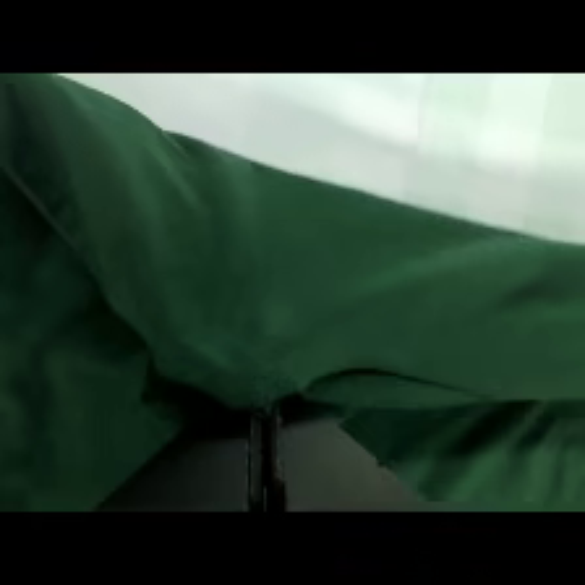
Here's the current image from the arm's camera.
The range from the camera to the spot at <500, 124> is 0.284 meters.
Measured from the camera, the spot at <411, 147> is 0.263 meters away.
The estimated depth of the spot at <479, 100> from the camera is 0.276 meters.
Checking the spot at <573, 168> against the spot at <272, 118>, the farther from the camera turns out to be the spot at <573, 168>.
